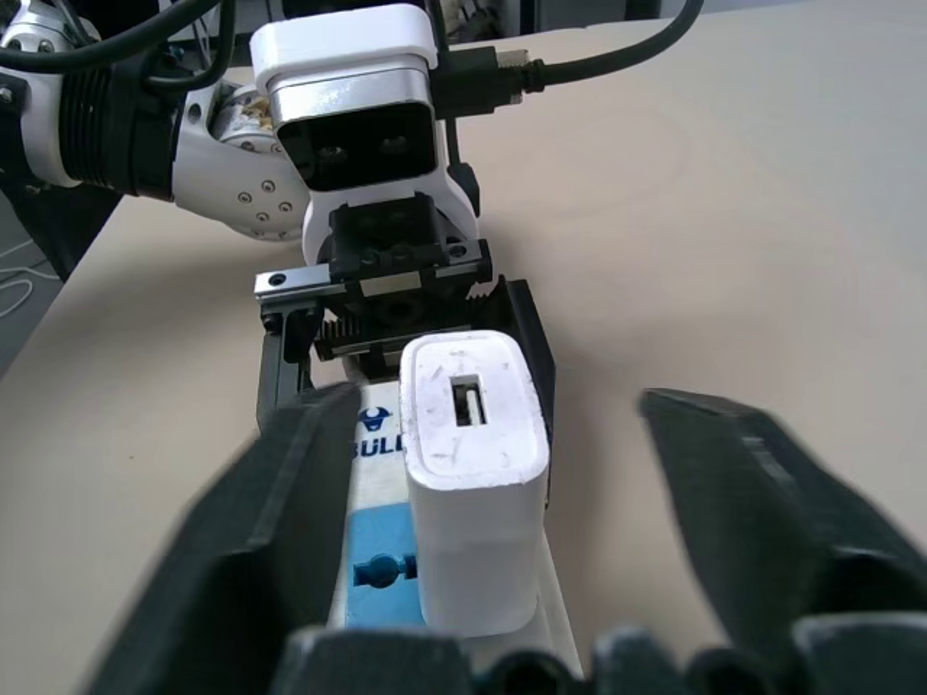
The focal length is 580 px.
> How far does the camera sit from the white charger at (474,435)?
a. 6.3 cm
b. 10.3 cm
b
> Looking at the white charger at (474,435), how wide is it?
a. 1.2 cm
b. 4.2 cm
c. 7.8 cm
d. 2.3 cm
d
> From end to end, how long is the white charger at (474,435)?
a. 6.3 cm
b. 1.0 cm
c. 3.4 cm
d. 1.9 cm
a
